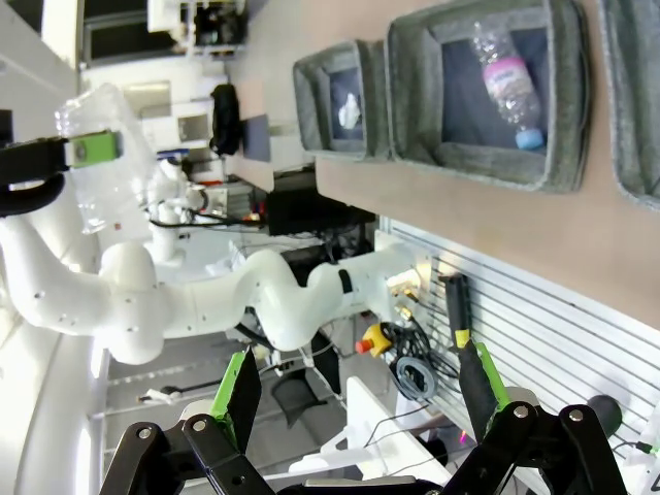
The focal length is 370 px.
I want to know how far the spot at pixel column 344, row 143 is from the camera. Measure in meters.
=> The depth is 0.817m.
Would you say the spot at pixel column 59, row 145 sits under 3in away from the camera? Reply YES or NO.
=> NO
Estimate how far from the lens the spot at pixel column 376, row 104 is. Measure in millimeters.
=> Depth: 612mm.
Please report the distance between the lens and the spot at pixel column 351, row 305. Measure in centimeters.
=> I'd say 88.0cm.
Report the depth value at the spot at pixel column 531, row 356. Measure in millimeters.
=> 626mm or so.
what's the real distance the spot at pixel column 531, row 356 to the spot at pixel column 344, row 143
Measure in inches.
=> The distance is about 23.2in.
